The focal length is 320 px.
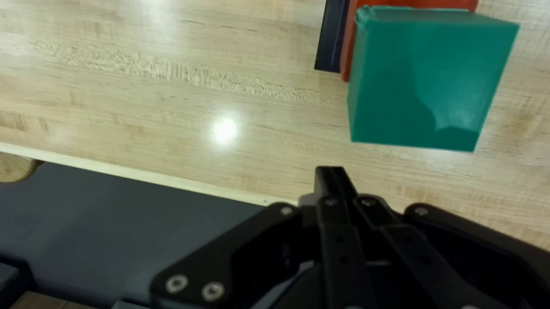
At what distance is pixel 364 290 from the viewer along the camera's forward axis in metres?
0.073

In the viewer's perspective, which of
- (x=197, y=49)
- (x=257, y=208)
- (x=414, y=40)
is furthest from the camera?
(x=257, y=208)

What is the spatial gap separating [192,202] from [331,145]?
57.17 inches

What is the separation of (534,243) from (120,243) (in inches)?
82.67

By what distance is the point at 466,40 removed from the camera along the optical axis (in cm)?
9.7

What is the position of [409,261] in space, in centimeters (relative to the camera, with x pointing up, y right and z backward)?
(-2.9, 3.7, -8.7)

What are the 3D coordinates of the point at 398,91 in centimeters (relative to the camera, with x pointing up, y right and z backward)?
(2.2, 4.3, -10.9)

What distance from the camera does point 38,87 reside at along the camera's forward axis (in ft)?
1.295

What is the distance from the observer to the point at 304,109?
0.344m

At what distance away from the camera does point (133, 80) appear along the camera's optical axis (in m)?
0.366

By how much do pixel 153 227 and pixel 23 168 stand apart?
101.2 centimetres

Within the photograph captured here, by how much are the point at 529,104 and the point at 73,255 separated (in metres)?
2.537

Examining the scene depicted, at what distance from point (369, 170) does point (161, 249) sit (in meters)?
1.841

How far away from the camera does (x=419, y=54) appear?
0.334ft

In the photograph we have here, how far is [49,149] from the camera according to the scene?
1.448ft

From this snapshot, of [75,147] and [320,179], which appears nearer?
[320,179]

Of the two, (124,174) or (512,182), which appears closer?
(512,182)

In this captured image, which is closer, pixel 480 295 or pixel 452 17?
pixel 480 295

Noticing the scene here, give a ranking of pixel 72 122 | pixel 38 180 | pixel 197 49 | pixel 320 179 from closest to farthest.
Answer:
pixel 320 179, pixel 197 49, pixel 72 122, pixel 38 180

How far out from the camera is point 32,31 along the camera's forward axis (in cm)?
35.9

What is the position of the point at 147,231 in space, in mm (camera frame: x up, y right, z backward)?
(-454, -757, -1869)

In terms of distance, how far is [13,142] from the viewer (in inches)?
17.61

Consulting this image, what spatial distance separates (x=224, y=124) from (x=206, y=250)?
0.937 ft
